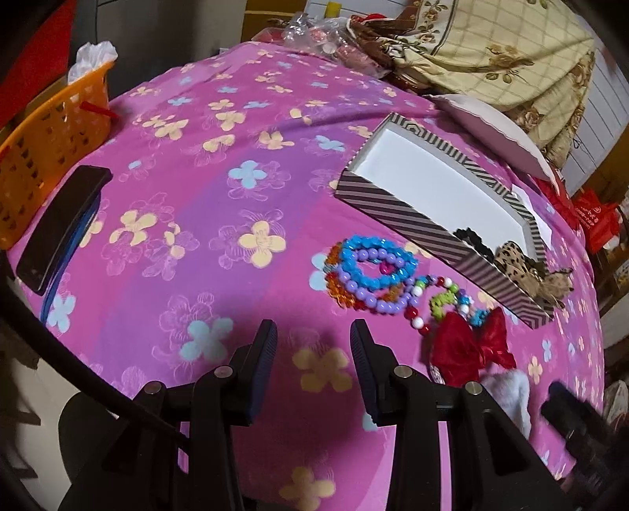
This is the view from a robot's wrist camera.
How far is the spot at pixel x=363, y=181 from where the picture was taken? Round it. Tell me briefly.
It's 8 inches away.

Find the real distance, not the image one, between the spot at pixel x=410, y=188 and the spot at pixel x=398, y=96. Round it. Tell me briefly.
Close to 17 inches.

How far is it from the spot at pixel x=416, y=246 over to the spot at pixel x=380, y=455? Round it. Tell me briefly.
Looks like 8 inches.

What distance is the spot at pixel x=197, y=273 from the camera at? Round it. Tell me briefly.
Maybe 7 inches.

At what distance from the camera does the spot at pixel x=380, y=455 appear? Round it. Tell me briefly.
Maybe 5 inches.

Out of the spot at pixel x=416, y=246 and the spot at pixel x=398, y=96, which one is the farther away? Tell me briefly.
The farther one is the spot at pixel x=398, y=96.

